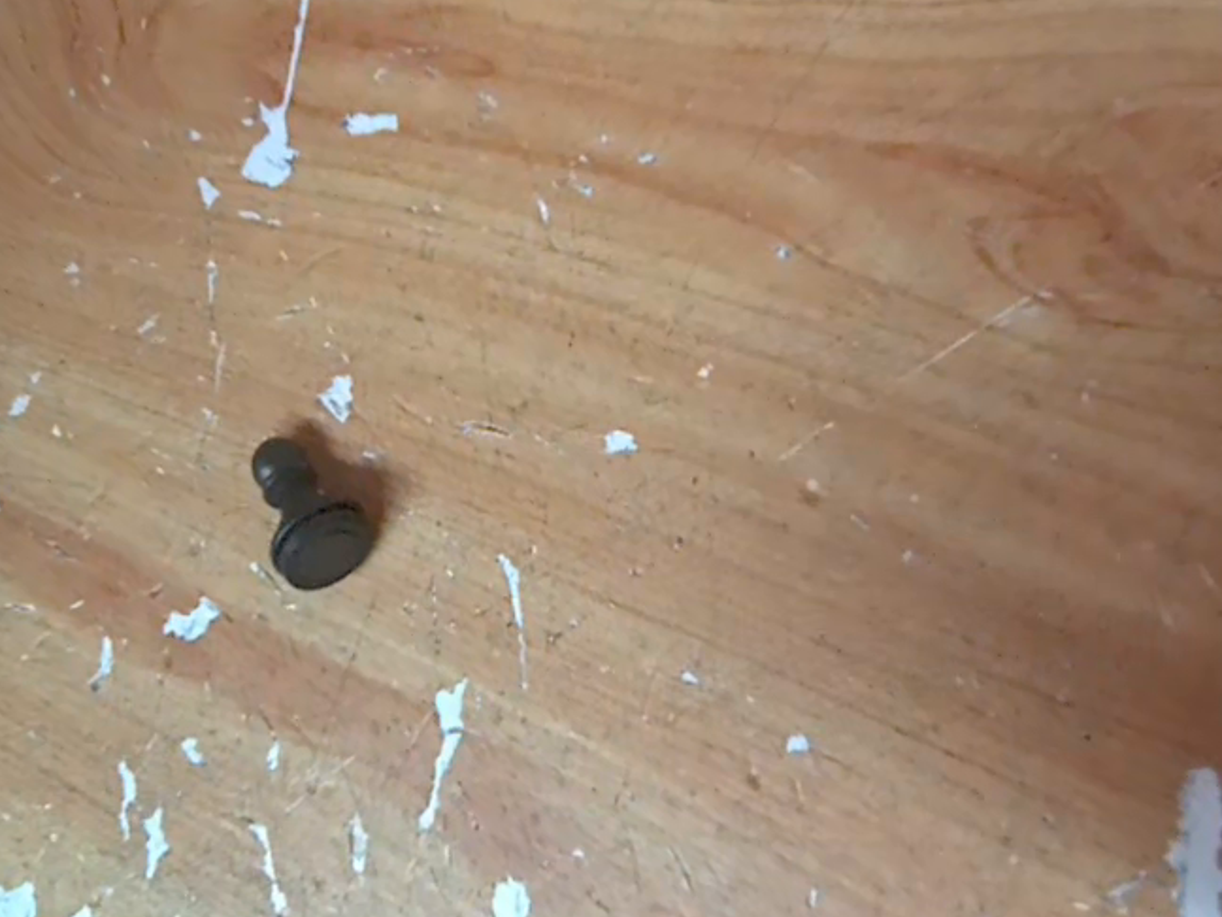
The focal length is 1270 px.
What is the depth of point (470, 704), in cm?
19.4
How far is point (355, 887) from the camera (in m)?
0.199
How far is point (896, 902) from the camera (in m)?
0.165
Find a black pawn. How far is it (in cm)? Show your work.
Pixel: (327, 527)
Opposite edges: (251, 471), (350, 572)
Apparent size = sqrt((350 - 251)^2 + (572 - 471)^2) = 141 px
Real size: about 2.3 cm
Depth = focal length * real size / apparent size = 1270 * 2.3 / 141 = 20.7 cm
